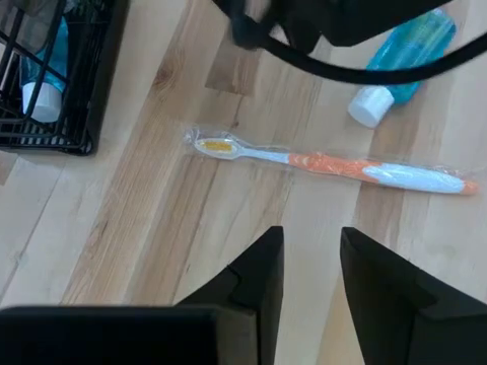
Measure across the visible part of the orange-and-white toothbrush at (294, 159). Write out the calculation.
Actual size ~ 19.1 cm
Endpoints: (194, 144), (476, 188)
Size in the image = sqrt((476 - 194)**2 + (188 - 144)**2) = 285 px
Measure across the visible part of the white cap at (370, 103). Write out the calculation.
Actual size ~ 2.2 cm
Endpoints: (357, 94), (385, 113)
Size in the image = sqrt((385 - 357)**2 + (113 - 94)**2) = 34 px
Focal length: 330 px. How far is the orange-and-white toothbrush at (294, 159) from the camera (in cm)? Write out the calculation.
Distance from the camera = focal length * actual size / size in the image = 330 * 19.1 / 285 = 22.1 cm
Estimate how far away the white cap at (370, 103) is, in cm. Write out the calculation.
Distance from the camera = focal length * actual size / size in the image = 330 * 2.2 / 34 = 21.4 cm
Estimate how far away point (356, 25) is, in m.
0.09
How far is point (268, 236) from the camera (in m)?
0.10
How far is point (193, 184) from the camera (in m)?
0.23
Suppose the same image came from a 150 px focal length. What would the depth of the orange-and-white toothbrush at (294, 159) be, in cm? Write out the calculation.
Distance from the camera = focal length * actual size / size in the image = 150 * 19.1 / 285 = 10.1 cm
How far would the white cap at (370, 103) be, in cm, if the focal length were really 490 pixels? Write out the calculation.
Distance from the camera = focal length * actual size / size in the image = 490 * 2.2 / 34 = 31.7 cm
